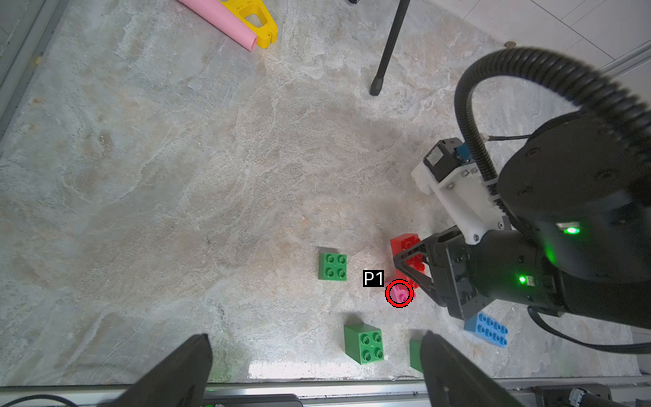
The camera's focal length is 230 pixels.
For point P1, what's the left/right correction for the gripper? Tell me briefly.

For point P1: 11.6 cm to the right.

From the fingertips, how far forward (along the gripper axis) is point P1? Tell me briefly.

Estimated 16.9 cm.

